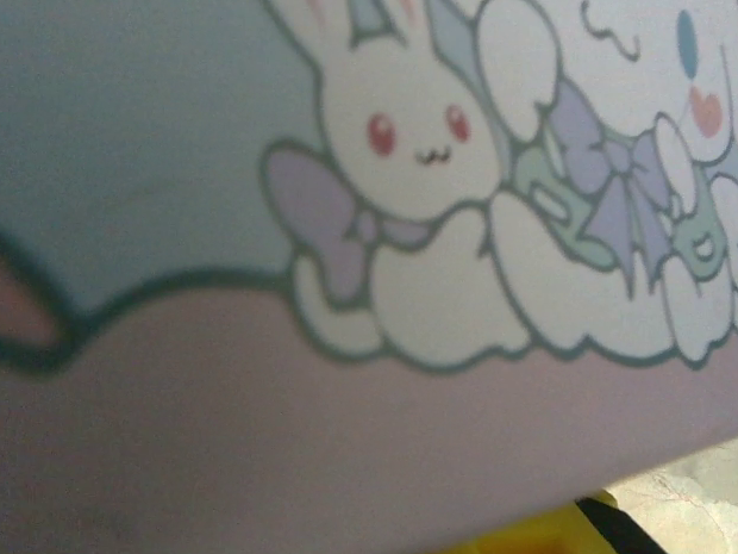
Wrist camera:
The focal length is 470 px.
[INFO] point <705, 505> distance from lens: 21 centimetres
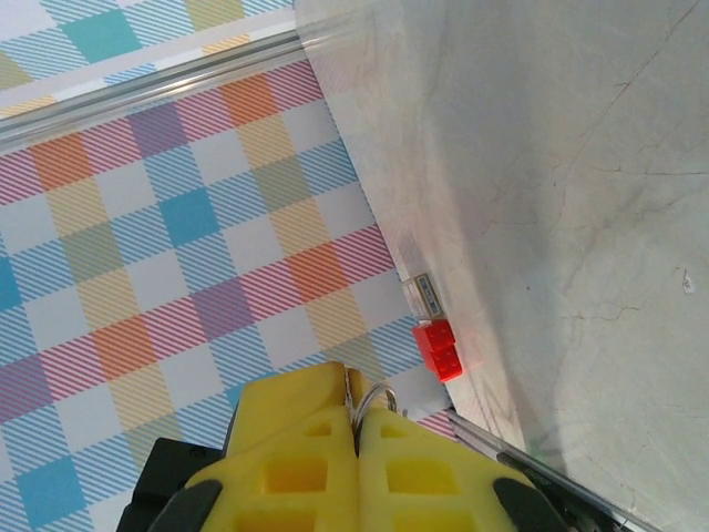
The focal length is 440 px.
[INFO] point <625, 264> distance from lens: 22 centimetres
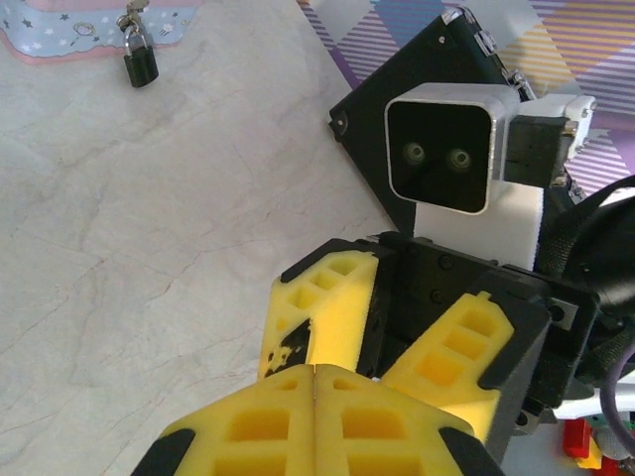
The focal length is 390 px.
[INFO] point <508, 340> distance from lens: 11 centimetres
